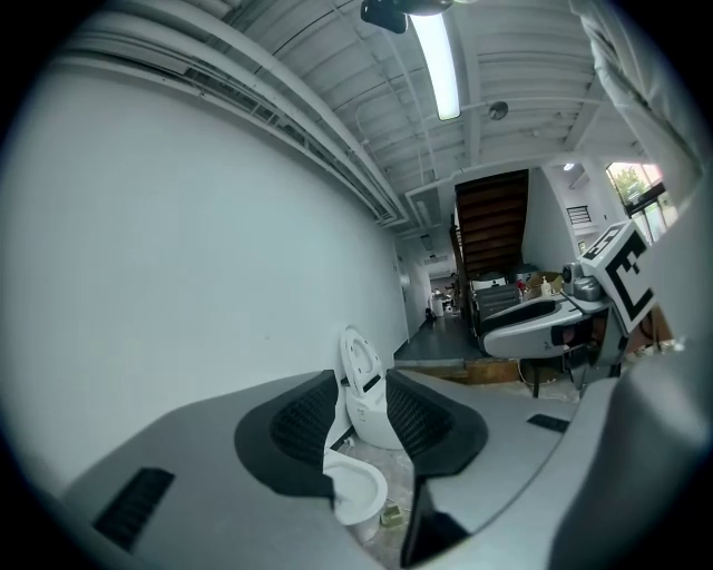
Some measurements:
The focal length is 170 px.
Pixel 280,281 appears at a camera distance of 102.3 cm.
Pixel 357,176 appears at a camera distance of 167.6 cm.
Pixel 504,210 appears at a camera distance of 211.8 cm.
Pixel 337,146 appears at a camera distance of 124.5 cm.
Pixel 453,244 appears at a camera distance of 367.7 cm.
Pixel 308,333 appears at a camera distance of 113.0 cm.
